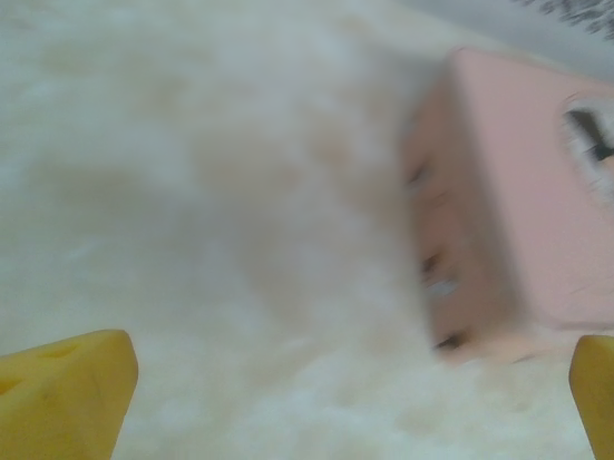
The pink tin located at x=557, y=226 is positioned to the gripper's right.
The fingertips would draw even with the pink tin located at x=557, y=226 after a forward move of 12.2 cm.
